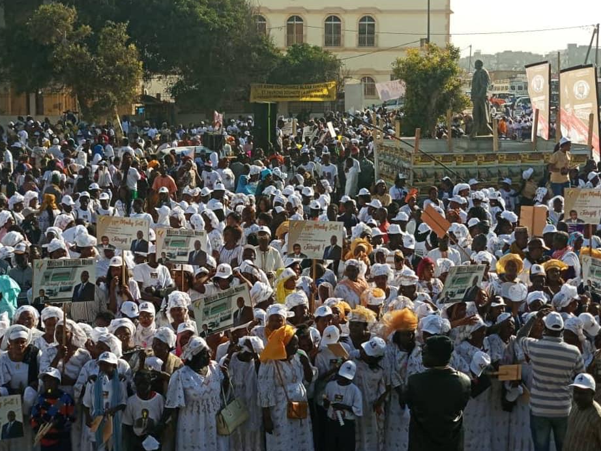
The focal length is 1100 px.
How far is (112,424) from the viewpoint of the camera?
7.59 m

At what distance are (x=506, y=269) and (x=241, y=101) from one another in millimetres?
38767

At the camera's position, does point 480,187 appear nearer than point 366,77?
Yes

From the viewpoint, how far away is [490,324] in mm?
8557

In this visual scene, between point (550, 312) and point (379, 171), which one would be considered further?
point (379, 171)

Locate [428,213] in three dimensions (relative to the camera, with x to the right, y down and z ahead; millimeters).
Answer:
(1319, -124, 11357)

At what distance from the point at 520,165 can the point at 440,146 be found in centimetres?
276

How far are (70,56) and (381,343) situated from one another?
24.3m

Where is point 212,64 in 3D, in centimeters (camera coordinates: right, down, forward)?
(-333, -613, 4196)

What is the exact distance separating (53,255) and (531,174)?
10.6m

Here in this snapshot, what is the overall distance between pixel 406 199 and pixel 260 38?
98.7 ft

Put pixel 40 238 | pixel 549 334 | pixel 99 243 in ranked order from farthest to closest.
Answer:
pixel 40 238
pixel 99 243
pixel 549 334

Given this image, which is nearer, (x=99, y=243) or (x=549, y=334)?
(x=549, y=334)

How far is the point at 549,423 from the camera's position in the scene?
7625 millimetres

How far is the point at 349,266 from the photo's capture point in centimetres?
995

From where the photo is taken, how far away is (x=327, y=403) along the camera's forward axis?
7.83 m

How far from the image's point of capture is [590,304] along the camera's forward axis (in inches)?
359

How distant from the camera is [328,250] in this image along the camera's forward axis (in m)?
11.1

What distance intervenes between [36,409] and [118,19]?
33825mm

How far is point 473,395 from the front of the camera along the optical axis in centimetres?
803

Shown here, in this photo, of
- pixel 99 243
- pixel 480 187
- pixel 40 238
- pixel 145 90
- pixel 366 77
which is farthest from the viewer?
pixel 366 77

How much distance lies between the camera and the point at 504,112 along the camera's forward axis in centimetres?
4956

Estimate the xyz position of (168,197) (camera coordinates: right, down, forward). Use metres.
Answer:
(-1.87, -0.40, 15.61)
